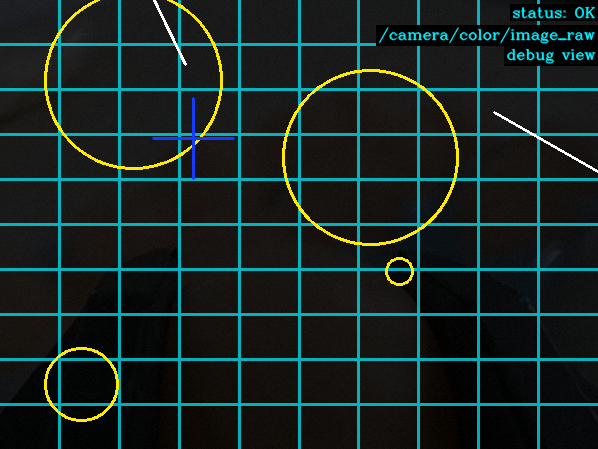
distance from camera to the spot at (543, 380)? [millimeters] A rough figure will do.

69

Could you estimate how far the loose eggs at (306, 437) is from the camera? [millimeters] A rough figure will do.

71

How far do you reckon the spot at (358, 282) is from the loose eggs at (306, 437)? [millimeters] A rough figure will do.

21

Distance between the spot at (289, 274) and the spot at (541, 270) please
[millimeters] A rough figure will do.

172

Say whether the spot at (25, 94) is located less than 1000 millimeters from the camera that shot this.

Yes.

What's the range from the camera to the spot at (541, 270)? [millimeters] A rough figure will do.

235

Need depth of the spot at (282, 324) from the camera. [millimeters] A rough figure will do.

78

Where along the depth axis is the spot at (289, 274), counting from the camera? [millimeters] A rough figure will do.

84

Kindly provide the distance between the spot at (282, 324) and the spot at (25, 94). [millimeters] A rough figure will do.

435

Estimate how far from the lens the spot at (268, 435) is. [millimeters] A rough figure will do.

71

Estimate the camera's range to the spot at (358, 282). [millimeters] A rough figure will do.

84

